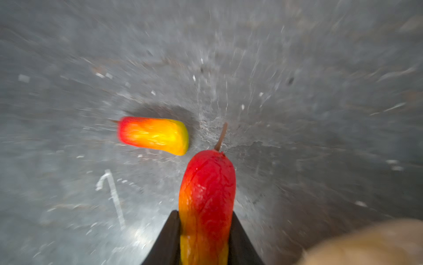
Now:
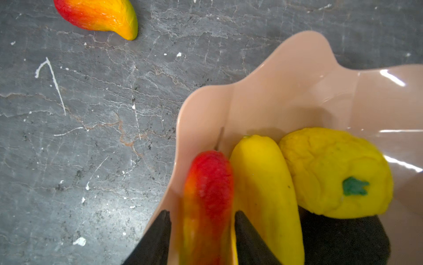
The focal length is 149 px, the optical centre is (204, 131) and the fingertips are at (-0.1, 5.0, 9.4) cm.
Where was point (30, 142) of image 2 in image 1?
[94, 255]
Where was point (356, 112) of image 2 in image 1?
out of view
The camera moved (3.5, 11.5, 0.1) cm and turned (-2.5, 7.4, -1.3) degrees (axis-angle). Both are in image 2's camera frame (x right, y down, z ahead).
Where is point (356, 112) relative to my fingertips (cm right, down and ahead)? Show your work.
Match in image 1: out of view, so can't triangulate
Estimated depth ≈ 13.1 cm
Right of the camera ≈ 13.5 cm
Down from the camera ≈ -1.5 cm
Offset = (right, down, depth) - fingertips = (13.5, -1.5, 13.1) - (-0.1, 5.0, 9.4) = (13.6, -6.5, 3.7) cm
Would the fingertips close on that exact spot? no
